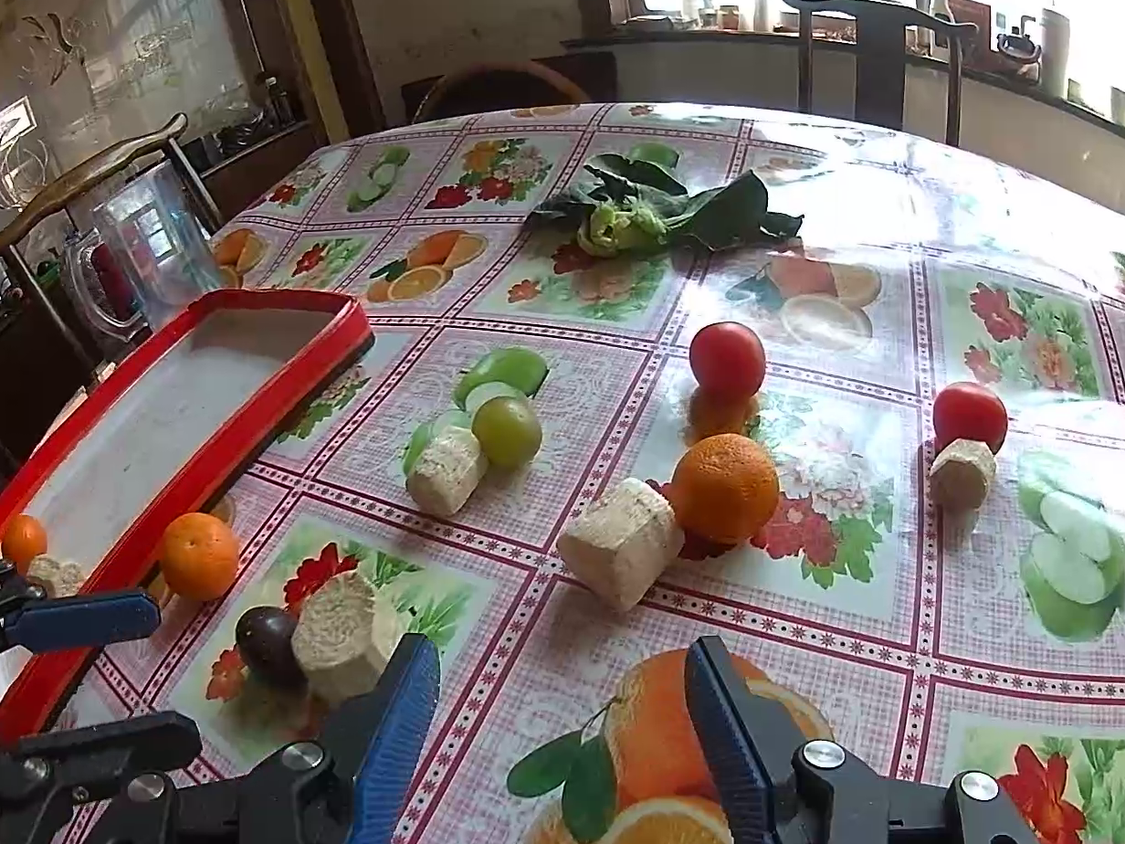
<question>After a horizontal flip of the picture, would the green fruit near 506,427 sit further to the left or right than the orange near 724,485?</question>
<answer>right</answer>
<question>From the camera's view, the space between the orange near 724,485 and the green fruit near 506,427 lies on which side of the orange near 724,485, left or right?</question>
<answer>left</answer>
